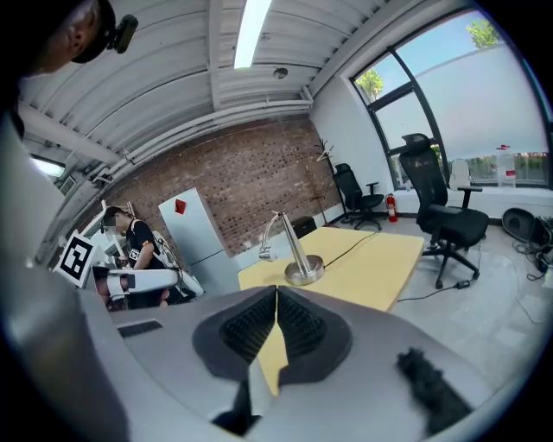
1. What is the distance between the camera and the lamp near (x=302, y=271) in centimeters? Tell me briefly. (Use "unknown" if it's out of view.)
Roughly 43 cm from the viewpoint.
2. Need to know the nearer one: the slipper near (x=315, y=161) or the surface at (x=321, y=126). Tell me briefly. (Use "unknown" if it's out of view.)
unknown
